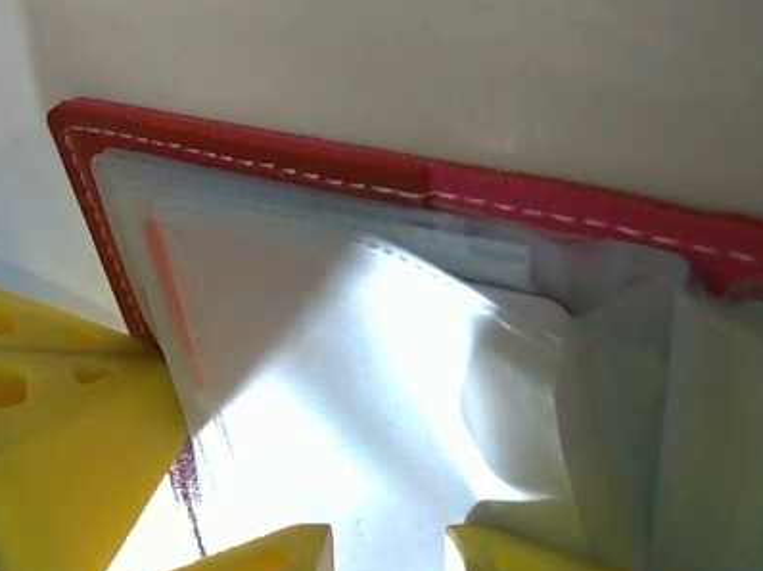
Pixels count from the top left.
Would pulling the pale sleeve leaf at (388, 388) toward the credit cards at (167, 294) mean dragging it to the left in the image?
Yes
Which half of the frame is the worse place to drop a tool that must not touch the credit cards at (167, 294), left or right?
Left
